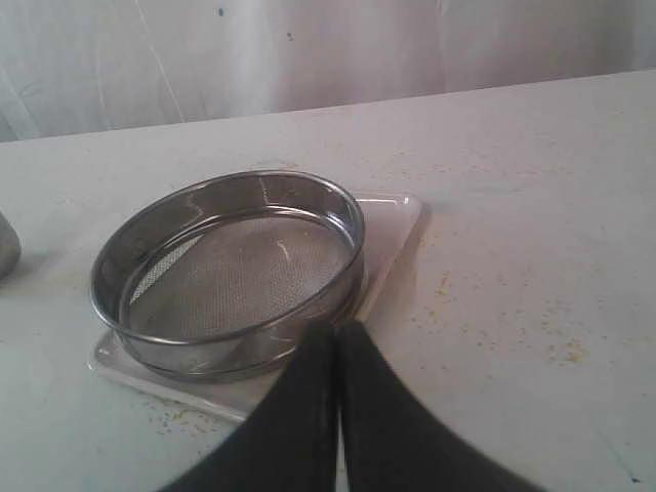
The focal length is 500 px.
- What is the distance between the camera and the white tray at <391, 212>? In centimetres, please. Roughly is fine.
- ~47 centimetres
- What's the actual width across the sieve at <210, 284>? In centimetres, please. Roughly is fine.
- ~18 centimetres
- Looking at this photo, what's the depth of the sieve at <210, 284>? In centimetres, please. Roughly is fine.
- ~42 centimetres
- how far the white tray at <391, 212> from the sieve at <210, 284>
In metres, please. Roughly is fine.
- ~0.17 metres
